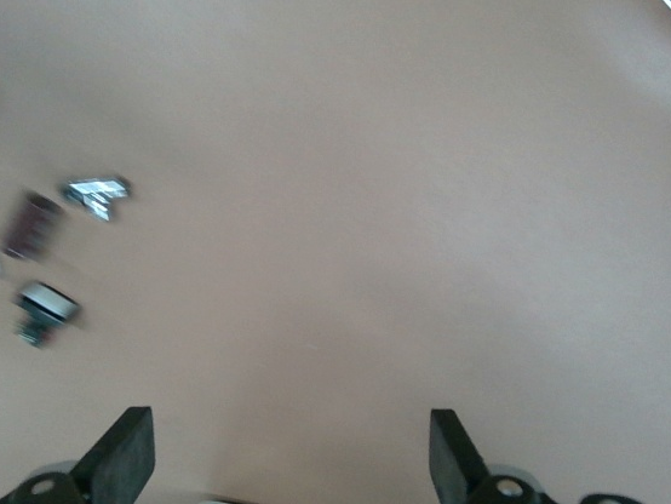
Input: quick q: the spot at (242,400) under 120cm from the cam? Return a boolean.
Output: true
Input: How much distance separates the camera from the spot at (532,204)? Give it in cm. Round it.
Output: Approximately 48cm.
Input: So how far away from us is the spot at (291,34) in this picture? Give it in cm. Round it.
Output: Around 43cm.
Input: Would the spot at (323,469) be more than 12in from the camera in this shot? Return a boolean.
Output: true
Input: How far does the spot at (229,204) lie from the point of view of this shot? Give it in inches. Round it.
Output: 18in, roughly.
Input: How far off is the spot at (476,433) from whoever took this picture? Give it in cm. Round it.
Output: Roughly 54cm.
